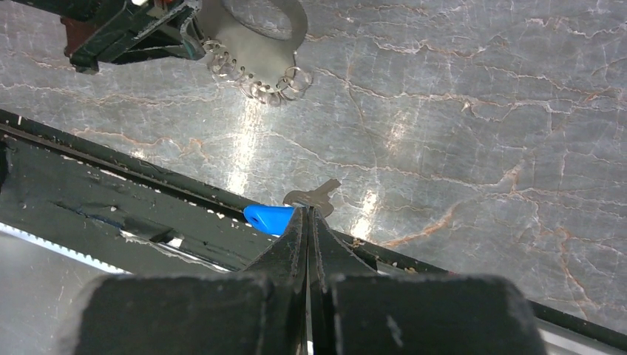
What's the z-distance of pixel <529, 200> from the camera (cm)? Answer in JSON.
Answer:
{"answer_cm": 28}
Ranking pixel <38, 157> and pixel <398, 174> by distance from the camera, which comes out farther? Answer in JSON.
Answer:
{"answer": "pixel <38, 157>"}
In terms of distance to the camera, which is greater: pixel <344, 258> or pixel <559, 251>? Answer in JSON.
Answer:
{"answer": "pixel <559, 251>"}
Pixel <55, 194> is how far from the camera (cm)? Answer in JSON.
Answer:
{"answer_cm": 36}
